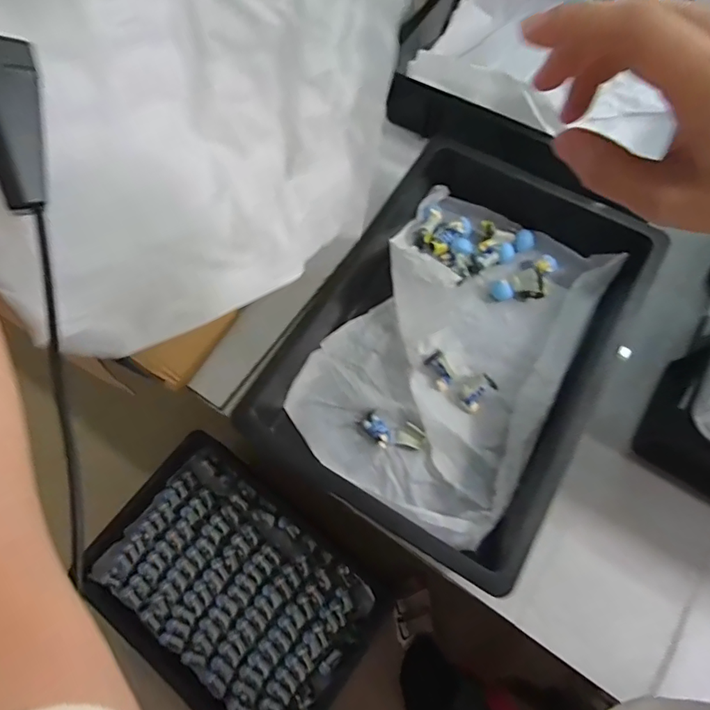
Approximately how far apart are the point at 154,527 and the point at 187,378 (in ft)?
2.291

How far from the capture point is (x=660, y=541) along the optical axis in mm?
520

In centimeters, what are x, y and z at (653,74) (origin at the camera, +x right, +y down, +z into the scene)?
(10.6, -9.9, 16.9)

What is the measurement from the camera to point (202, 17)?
289 mm

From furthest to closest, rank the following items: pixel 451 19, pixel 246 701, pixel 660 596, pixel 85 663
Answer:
pixel 246 701 > pixel 451 19 > pixel 660 596 > pixel 85 663

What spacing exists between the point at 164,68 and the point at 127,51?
0.022 m

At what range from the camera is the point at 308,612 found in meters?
1.002

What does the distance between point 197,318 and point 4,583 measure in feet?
0.647

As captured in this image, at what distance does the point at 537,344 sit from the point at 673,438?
178mm

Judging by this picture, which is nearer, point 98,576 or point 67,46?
point 67,46

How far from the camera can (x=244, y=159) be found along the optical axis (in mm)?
338

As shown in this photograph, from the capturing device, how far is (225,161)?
1.075 ft

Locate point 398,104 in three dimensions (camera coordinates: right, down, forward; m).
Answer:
(0.065, -0.374, 0.714)

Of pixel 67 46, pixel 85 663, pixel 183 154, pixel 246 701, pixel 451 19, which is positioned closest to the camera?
pixel 85 663

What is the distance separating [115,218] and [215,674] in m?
1.006

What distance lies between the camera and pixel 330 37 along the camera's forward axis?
0.323 m

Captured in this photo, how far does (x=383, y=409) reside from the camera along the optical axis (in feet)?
1.869

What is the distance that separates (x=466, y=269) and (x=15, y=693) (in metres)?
0.575

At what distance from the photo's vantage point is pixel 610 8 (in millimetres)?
167

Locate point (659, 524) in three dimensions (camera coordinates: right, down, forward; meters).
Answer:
(0.335, 0.186, 0.526)

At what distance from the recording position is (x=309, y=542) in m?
1.060

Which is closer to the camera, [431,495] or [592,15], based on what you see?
[592,15]
